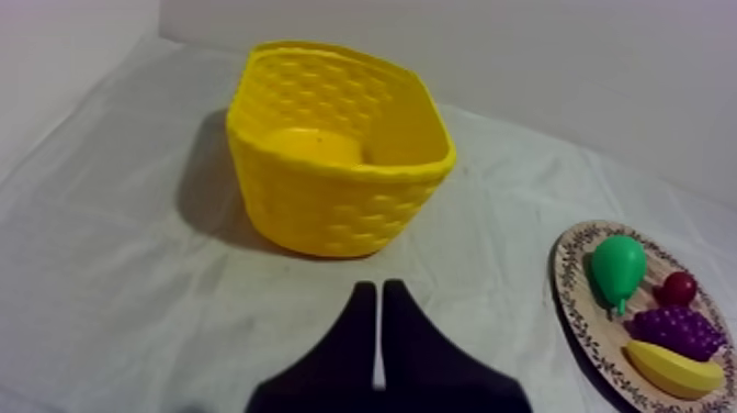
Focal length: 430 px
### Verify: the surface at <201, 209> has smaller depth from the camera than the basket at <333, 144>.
yes

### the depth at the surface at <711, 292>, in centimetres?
Roughly 50.5 centimetres.

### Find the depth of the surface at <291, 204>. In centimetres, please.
32.4 centimetres, roughly.

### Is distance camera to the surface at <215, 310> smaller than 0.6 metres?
yes

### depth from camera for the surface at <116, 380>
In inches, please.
It's 9.3 inches away.

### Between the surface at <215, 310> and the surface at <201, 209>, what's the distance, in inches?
Best guess: 4.6 inches.

